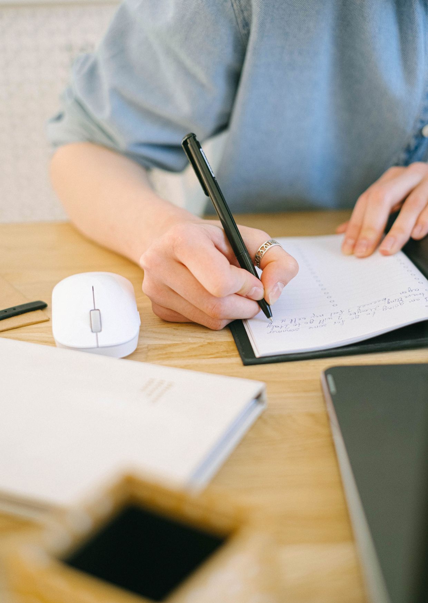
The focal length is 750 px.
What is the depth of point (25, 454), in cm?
36.8
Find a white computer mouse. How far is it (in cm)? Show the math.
Position in the image: (96, 314)
Edges: (52, 292), (137, 336)
Span in pixels = √((137 - 52)² + (336 - 292)²) = 96 px
Actual span ≈ 6.1 cm
Distance from the camera = focal length × actual span / span in pixels = 750 × 6.1 / 96 = 47.7 cm
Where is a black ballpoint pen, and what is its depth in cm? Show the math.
Position in the image: (219, 207)
Edges: (187, 134), (270, 319)
Span in pixels = √((270 - 187)² + (319 - 134)²) = 203 px
Actual span ≈ 14.1 cm
Distance from the camera = focal length × actual span / span in pixels = 750 × 14.1 / 203 = 52.1 cm
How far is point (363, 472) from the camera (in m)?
0.367
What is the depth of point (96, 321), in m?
0.470
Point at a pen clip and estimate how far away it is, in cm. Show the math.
Position in the image: (193, 164)
Edges: (184, 138), (206, 196)
Span in pixels = √((206 - 184)² + (196 - 138)²) = 62 px
Actual span ≈ 4.4 cm
Distance from the camera = focal length × actual span / span in pixels = 750 × 4.4 / 62 = 53.2 cm
